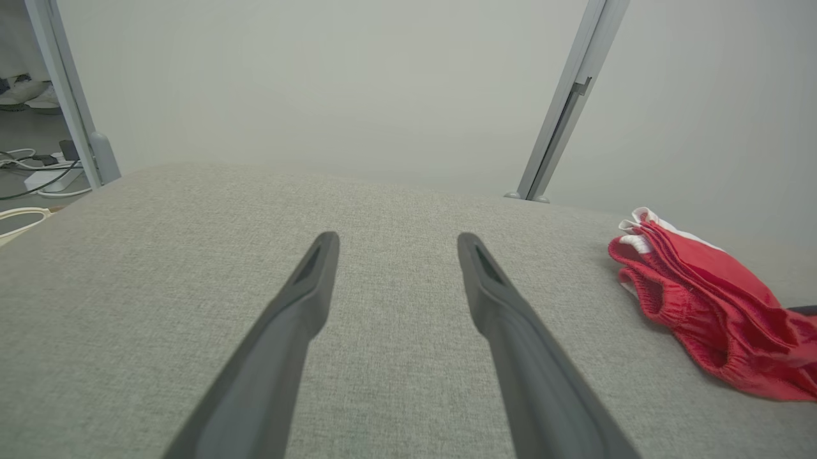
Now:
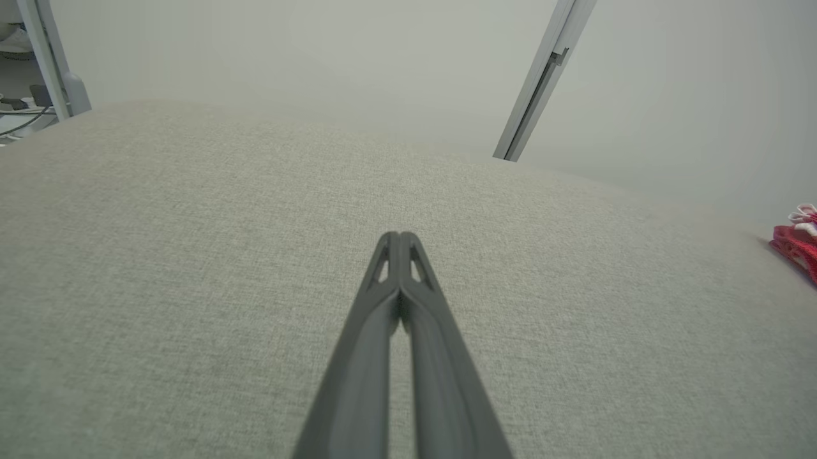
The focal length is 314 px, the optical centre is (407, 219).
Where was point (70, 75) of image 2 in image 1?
[96, 134]
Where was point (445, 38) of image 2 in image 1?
[463, 77]
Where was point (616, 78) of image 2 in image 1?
[643, 104]
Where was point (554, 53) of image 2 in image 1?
[576, 84]
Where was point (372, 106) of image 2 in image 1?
[391, 148]
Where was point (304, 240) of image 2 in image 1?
[339, 341]
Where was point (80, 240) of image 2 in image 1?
[100, 359]
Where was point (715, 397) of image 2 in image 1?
out of view
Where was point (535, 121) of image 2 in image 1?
[560, 152]
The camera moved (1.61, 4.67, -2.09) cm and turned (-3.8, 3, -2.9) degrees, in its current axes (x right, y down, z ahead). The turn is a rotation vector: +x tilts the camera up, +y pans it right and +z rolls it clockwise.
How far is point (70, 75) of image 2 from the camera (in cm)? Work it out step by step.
Same point in image 1: (96, 134)
Lens distortion: too large to triangulate
Estimated depth ≈ 67.7 cm
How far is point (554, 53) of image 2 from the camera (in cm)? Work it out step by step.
Same point in image 1: (576, 84)
Lens distortion: small
With the camera's turn undone = (576, 84) rotated by (3.8, -3, 2.9) degrees = (567, 71)
Shift in y = 71 − 53 = 18 px
Pixels from centre = 71 − 219 = -148 px
Depth = (focal length × move down − pixels from centre × move ahead) / shift = (314 × 4.67 − (-148) × (-2.09)) / 18 = (1466.38 − 309.32) / 18 = 1157.06 / 18 = 64.3 cm
